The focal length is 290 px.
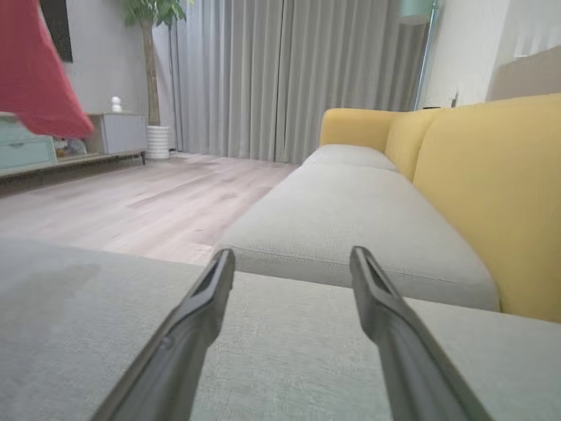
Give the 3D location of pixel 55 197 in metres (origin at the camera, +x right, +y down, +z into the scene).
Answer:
(-1.433, -0.083, 1.849)

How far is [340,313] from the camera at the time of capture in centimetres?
30.7

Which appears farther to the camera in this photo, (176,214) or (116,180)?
(116,180)

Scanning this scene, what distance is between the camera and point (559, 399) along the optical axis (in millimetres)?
210

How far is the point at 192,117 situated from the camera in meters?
3.835

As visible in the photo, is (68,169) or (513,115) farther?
(68,169)

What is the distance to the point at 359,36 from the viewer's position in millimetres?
3184

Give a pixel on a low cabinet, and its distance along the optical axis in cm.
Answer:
[13,149], 179.2 cm

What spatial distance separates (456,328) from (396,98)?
344.7cm

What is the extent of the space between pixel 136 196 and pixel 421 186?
5.734 ft

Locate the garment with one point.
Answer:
(1,87)

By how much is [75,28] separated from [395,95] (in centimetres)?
308.3

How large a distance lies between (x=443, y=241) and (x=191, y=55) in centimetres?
387.8

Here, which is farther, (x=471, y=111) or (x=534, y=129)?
(x=471, y=111)

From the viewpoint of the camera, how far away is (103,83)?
9.120 feet

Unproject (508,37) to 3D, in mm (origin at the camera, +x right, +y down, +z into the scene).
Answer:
(1077, -821, 1350)

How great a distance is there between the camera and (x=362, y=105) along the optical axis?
11.016ft

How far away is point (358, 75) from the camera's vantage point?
3285 millimetres

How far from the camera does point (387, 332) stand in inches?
2.74
